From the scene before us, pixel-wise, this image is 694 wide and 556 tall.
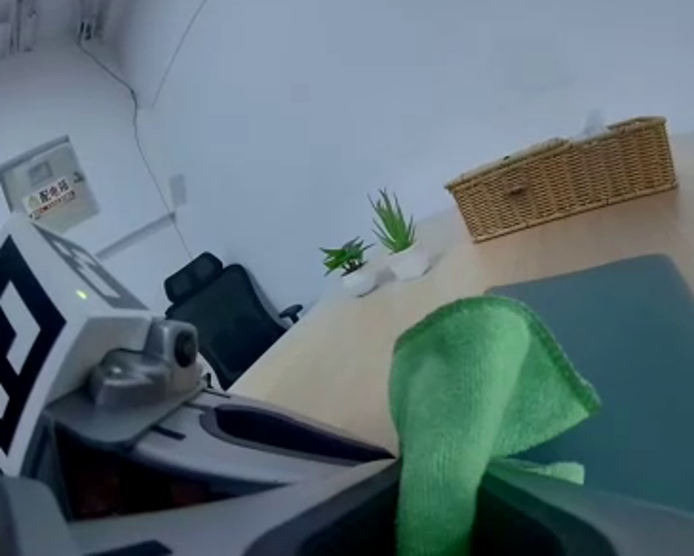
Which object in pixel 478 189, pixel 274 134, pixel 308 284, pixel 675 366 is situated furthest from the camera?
pixel 308 284

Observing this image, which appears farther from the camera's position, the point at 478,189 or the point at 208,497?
the point at 478,189

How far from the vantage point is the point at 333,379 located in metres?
0.281

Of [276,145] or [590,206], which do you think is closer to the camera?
[590,206]

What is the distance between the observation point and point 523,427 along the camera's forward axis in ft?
0.291

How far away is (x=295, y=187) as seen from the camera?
129.0 centimetres

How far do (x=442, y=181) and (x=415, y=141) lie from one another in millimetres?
157

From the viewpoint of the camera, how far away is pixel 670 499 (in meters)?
0.036

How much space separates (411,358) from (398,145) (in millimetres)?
962

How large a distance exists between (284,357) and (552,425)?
39.1 cm

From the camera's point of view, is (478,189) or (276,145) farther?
(276,145)

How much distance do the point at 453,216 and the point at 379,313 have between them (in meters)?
0.456

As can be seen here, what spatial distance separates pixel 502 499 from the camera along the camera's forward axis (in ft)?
0.180

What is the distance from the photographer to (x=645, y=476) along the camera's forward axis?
0.048 meters

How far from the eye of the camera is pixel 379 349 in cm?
28.1

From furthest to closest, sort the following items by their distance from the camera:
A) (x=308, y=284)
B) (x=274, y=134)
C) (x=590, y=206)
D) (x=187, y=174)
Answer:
(x=187, y=174), (x=308, y=284), (x=274, y=134), (x=590, y=206)

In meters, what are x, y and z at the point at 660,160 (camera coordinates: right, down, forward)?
(0.353, -0.163, 0.202)

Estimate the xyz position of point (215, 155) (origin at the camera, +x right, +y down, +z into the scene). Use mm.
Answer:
(-709, -644, 1514)

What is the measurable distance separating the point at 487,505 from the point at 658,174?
41.2cm

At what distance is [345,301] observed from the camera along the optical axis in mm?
506

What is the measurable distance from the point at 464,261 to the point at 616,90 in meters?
0.703

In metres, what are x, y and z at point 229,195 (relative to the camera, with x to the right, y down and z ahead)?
(-0.649, -0.449, 1.597)

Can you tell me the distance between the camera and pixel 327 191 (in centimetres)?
119.2
